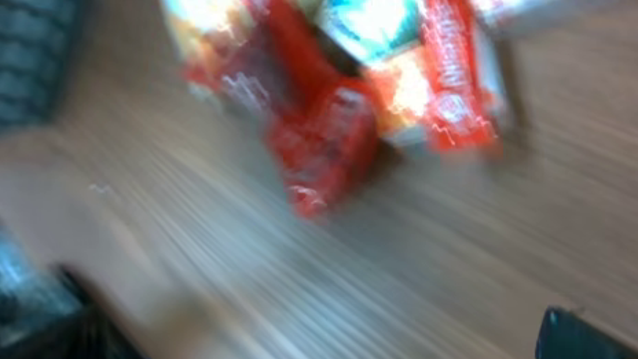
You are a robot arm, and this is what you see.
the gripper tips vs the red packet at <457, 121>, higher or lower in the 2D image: Lower
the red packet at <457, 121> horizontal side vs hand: Right
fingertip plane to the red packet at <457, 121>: 0.17 m
